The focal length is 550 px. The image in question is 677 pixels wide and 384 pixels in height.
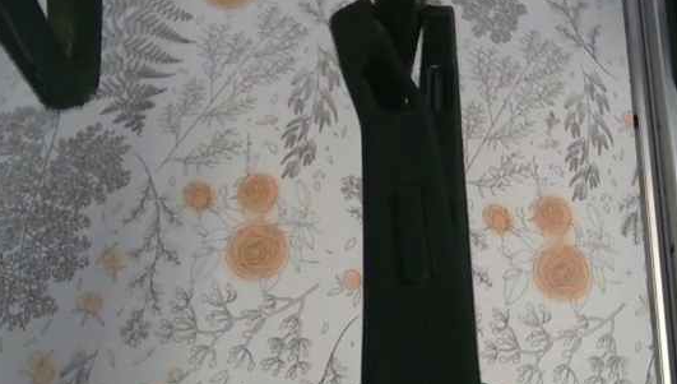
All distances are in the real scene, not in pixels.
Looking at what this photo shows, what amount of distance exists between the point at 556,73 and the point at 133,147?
1.028ft

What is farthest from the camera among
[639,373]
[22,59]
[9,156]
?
[9,156]

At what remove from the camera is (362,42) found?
10.7cm

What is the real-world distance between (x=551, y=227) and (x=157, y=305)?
0.865ft

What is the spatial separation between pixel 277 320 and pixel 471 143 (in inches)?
7.15

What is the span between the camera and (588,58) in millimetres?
415

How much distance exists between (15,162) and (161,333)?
0.158m

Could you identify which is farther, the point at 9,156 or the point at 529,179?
the point at 9,156

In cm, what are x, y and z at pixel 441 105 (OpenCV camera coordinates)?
(1.8, -1.5, 9.4)

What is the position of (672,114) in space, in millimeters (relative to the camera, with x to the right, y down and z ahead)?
(254, -60, 391)

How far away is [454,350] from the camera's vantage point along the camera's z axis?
6.2 cm

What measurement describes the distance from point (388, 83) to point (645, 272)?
0.328 meters

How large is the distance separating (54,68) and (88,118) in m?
0.282

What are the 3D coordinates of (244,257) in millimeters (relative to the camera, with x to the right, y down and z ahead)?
(-60, 43, 369)

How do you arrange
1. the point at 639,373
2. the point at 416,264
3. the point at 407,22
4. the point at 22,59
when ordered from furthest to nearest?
the point at 639,373 > the point at 22,59 > the point at 407,22 > the point at 416,264

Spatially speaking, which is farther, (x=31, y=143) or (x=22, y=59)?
(x=31, y=143)

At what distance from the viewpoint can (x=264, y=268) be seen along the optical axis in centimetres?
36.6

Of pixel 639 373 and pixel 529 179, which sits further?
pixel 529 179

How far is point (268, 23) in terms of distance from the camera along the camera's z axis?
43.7cm

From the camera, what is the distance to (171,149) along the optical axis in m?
0.401

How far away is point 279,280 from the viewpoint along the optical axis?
1.191 feet

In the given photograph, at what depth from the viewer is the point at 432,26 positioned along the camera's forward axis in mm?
118

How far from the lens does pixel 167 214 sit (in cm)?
38.3
